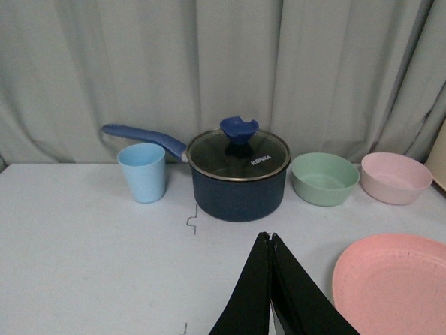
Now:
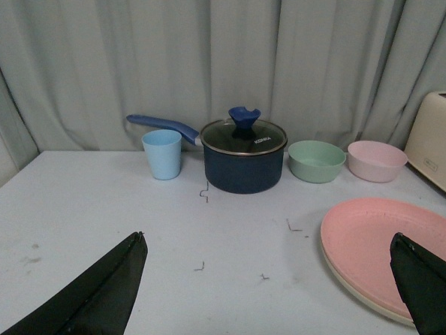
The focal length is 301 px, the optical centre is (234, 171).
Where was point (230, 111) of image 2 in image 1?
[222, 124]
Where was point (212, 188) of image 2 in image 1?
[201, 214]
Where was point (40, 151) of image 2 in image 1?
[7, 164]
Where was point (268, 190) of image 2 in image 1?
[267, 216]
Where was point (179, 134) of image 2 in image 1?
[163, 149]
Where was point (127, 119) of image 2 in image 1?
[102, 130]
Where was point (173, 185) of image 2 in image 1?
[156, 210]
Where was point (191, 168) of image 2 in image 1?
[178, 186]
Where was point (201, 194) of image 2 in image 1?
[188, 223]
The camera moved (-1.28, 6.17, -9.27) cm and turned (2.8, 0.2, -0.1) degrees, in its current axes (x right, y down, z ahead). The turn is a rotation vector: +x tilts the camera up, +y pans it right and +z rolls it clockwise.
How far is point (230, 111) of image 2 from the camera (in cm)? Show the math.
In image 1: (222, 124)
Lens distortion: small
Without the rotation = (222, 124) rotated by (-2.8, -0.2, 0.1) degrees = (221, 139)
Disparity in y = 139 - 111 = 28 px
Pixels from centre = 139 - 171 = -32 px
Depth = (focal length · move down - pixels from centre · move ahead) / disparity = (301 · 6.17 - (-32) · (-9.27)) / 28 = (1857.17 - 296.64) / 28 = 1560.53 / 28 = 55.7 cm
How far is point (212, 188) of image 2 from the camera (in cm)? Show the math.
In image 1: (201, 214)
Lens distortion: small
Without the rotation = (201, 214) rotated by (-2.8, -0.2, 0.1) degrees = (200, 229)
Disparity in y = 229 - 188 = 41 px
Pixels from centre = 229 - 171 = 58 px
Depth = (focal length · move down - pixels from centre · move ahead) / disparity = (301 · 6.17 - 58 · (-9.27)) / 41 = (1857.17 - (-537.66)) / 41 = 2394.83 / 41 = 58.4 cm
